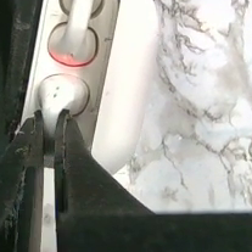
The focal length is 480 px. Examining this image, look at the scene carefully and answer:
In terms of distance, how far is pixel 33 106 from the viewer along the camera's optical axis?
15.3 centimetres

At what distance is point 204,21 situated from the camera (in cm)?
55.1

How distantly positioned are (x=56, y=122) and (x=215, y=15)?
0.450 metres

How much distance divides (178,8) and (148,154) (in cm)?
17.6

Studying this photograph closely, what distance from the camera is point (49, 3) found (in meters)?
0.146

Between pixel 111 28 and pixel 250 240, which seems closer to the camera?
pixel 250 240

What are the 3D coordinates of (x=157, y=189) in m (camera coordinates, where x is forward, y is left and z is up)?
(0.492, -0.030, -0.061)

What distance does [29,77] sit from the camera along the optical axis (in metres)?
0.154

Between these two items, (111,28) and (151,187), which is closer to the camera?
(111,28)

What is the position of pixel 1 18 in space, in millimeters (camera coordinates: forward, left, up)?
(166, 45, 39)

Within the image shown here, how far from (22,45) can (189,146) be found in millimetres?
374

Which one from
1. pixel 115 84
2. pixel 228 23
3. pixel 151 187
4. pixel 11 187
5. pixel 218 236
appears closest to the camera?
pixel 218 236

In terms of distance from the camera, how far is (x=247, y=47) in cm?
54.9

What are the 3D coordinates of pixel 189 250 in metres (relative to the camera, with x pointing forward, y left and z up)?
(0.035, -0.004, -0.008)

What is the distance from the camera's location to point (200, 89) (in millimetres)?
527

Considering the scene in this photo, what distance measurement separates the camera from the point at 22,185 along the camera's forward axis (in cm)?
9.2

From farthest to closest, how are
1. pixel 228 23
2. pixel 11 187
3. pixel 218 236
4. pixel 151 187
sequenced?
1. pixel 228 23
2. pixel 151 187
3. pixel 11 187
4. pixel 218 236

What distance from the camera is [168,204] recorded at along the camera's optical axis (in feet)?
1.605

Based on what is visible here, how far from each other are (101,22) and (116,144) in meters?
0.039

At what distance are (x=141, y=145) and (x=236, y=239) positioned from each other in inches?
18.34

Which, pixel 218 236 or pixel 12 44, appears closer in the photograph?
pixel 218 236

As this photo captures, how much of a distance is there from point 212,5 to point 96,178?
0.496 m

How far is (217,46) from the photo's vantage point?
1.786 ft
